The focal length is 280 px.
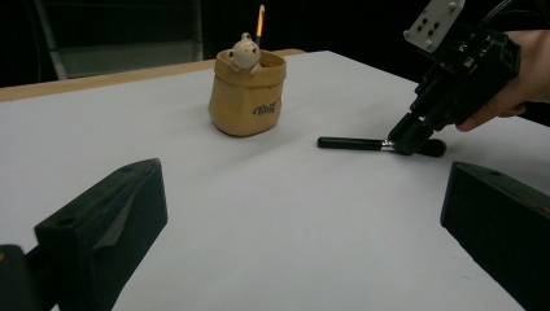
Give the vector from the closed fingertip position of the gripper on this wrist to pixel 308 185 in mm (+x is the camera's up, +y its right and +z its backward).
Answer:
(-20, 20, -146)

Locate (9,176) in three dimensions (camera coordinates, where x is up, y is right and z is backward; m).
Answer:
(-0.017, -0.214, -0.225)

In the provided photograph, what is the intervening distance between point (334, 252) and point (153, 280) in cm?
12.1

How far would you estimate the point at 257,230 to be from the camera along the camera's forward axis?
0.21m

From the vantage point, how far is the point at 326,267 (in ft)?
0.63

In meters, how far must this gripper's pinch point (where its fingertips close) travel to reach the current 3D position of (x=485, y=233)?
0.06

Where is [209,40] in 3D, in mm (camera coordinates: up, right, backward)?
(732, -419, -1780)

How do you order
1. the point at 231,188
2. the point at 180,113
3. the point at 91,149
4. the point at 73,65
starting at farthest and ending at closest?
the point at 73,65 → the point at 180,113 → the point at 91,149 → the point at 231,188

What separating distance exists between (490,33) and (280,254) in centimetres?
26.0

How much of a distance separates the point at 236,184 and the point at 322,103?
225mm

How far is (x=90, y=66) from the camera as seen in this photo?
146.0 centimetres

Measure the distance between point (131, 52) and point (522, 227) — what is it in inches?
72.20

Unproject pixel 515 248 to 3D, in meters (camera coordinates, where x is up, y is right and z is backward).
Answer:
(-0.022, 0.058, -0.068)

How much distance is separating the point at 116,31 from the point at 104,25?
5.8 centimetres

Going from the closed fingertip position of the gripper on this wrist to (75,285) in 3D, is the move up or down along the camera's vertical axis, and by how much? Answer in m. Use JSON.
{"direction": "down", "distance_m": 0.018}

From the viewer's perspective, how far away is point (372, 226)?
0.23 metres

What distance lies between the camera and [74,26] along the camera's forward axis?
4.437ft

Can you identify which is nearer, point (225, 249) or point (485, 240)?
point (485, 240)

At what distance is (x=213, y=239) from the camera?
19.9 centimetres

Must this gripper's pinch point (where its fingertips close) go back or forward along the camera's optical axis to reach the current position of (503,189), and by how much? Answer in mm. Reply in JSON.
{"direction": "back", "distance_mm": 42}

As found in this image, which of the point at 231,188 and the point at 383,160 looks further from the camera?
the point at 383,160

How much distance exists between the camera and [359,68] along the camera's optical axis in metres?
0.60

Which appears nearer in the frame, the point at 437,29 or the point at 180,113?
the point at 437,29

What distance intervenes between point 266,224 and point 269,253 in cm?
2.6

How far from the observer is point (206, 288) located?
0.557 feet

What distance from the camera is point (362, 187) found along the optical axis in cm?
26.8

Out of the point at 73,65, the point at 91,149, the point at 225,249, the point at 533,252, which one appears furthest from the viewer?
the point at 73,65
